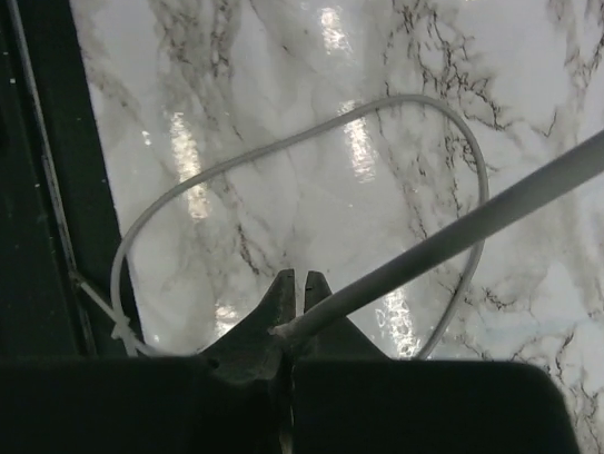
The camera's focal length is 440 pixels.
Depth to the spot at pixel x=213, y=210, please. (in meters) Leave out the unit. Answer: 0.250
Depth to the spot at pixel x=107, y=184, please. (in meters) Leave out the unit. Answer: 0.252
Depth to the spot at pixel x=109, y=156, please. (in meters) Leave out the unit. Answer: 0.249
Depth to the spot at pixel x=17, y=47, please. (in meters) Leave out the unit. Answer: 0.249
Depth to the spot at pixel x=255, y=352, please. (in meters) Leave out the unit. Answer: 0.081
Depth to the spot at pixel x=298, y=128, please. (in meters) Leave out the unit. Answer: 0.246
